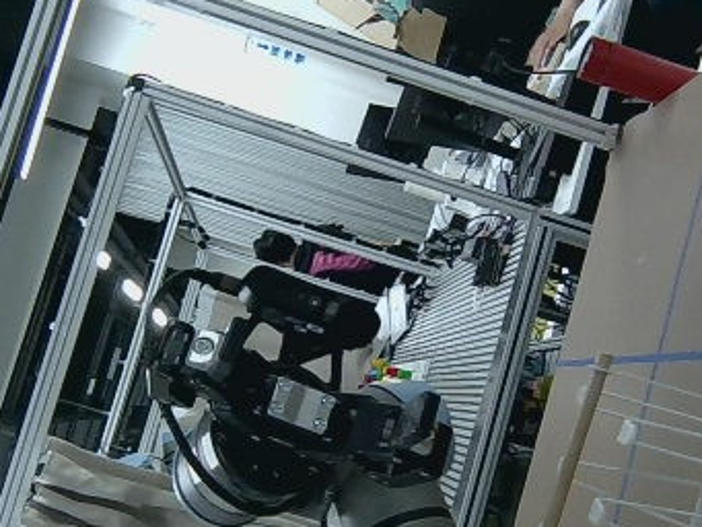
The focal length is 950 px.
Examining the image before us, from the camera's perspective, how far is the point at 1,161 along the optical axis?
144.9cm

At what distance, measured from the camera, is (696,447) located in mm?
924

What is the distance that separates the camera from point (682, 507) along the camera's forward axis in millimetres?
908

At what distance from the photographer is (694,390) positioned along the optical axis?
0.970m

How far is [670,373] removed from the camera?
1045 mm

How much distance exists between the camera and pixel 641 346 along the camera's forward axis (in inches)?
45.33

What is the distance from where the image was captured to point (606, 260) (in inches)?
54.66

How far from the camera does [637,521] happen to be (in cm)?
101.0
